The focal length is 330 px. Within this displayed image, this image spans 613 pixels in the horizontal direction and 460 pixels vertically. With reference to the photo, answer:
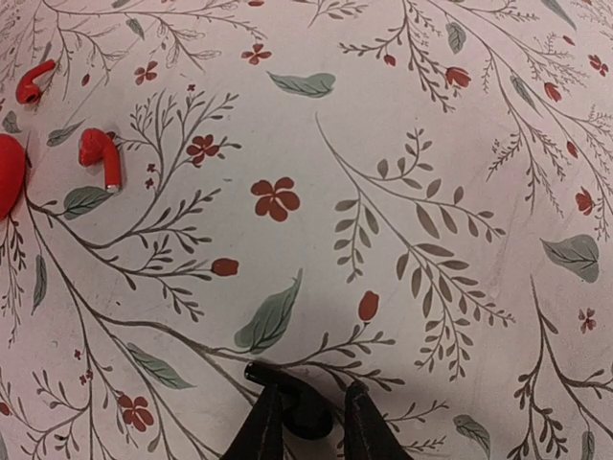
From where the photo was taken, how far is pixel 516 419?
88 mm

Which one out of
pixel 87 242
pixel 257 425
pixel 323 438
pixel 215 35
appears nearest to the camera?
pixel 257 425

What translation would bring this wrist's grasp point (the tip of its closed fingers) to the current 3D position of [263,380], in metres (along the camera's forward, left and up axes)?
(0.003, 0.015, 0.004)

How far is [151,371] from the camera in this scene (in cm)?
10.0

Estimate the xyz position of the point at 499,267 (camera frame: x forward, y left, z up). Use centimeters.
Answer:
(10.1, -6.8, -1.4)

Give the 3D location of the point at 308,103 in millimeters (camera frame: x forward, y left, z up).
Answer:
(120, 0, 48)

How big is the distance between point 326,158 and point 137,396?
0.112m

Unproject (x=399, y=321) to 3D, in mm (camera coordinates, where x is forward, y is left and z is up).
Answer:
(100, -30, -30)

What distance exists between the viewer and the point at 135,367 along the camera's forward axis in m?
0.100

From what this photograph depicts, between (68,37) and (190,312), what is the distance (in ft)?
0.641

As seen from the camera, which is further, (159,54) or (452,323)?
(159,54)

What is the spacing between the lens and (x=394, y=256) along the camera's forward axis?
105mm

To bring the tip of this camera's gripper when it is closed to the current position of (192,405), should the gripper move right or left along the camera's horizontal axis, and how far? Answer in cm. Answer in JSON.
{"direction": "left", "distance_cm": 4.1}

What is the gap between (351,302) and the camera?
0.102m

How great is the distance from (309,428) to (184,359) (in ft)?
0.157

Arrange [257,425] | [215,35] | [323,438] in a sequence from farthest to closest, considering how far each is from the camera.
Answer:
[215,35]
[323,438]
[257,425]

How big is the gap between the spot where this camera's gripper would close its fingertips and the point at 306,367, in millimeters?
9

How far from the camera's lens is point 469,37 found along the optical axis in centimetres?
12.6

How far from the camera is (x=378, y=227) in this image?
0.352 ft

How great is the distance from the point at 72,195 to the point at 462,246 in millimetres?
159

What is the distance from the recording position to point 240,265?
0.351 ft

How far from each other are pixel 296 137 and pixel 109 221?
0.081 meters

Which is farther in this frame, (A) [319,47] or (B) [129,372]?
(A) [319,47]

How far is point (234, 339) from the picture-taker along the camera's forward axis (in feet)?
0.333

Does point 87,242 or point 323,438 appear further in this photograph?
point 87,242

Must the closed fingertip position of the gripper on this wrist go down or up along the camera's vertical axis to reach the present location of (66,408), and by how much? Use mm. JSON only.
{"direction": "down", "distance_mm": 24}

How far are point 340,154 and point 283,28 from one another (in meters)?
0.071
